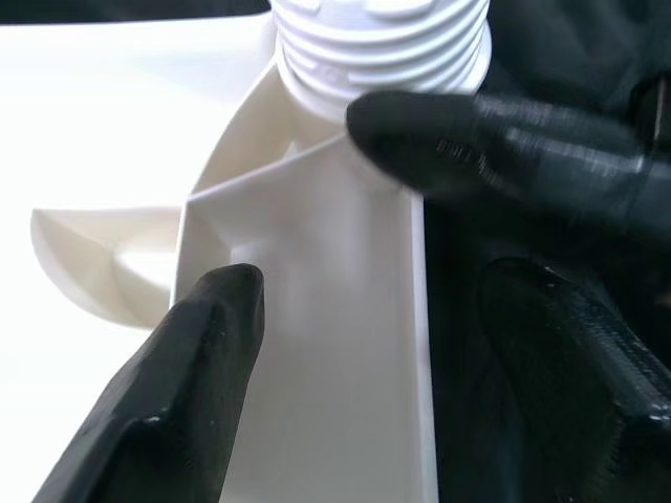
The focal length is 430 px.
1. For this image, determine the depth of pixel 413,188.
9.1 cm
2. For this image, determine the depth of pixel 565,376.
6.5 cm
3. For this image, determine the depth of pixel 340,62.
9.1 cm
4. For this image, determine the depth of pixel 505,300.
8.3 cm
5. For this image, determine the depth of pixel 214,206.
13.6 cm
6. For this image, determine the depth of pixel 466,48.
9.3 cm
